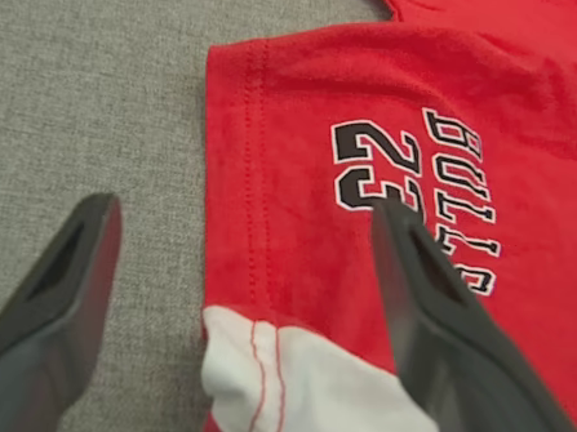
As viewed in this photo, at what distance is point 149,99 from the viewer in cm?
17.7

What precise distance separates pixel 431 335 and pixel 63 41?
14.4 centimetres

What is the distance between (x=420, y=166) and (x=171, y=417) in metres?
0.095

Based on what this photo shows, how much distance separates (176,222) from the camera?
0.159 m

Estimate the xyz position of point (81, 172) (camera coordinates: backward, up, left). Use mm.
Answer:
(-157, 11, 53)

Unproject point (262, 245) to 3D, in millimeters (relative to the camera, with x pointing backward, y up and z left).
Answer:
(-159, -7, 7)

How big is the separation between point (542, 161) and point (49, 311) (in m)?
0.173

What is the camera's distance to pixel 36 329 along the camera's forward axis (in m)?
0.076

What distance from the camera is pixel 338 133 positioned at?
0.585ft

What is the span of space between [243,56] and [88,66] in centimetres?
4.5

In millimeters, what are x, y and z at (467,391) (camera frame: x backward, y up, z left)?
(-78, -21, -21)

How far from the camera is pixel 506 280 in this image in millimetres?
179

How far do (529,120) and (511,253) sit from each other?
51 mm

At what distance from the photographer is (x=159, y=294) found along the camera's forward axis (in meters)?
0.148

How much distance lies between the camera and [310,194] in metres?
0.167

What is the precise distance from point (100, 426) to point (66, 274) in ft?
0.186

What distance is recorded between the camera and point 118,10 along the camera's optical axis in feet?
0.634

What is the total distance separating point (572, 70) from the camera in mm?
214
